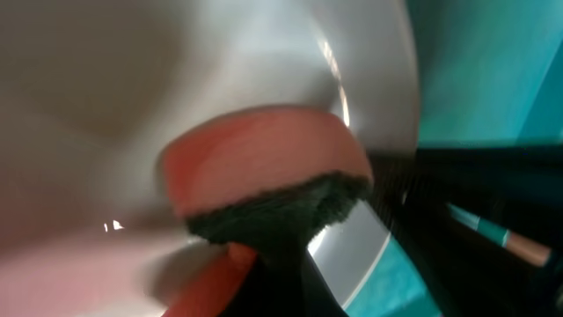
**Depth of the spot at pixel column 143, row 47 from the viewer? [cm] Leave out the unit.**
6.0

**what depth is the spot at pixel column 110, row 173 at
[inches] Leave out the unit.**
2.7

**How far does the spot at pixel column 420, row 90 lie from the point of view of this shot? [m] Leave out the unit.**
0.108

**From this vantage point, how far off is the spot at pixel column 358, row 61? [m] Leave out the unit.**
0.085

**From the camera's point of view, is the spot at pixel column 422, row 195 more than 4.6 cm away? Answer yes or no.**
yes

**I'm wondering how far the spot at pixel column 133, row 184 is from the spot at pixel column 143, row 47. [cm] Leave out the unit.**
3.3

